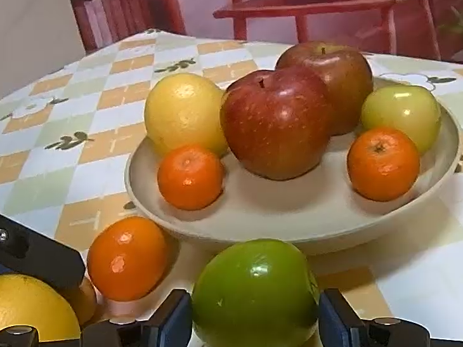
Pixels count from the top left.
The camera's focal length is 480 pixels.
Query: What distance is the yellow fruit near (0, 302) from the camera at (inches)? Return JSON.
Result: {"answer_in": 5.8}
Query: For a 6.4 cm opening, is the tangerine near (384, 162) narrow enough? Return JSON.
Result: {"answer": true}
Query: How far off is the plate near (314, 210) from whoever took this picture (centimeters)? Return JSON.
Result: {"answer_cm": 24.6}
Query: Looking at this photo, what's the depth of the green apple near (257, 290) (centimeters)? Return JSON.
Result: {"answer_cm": 13.9}
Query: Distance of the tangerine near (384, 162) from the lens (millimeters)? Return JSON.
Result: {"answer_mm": 226}
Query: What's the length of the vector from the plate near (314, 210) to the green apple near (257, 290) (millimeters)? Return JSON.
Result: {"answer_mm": 113}
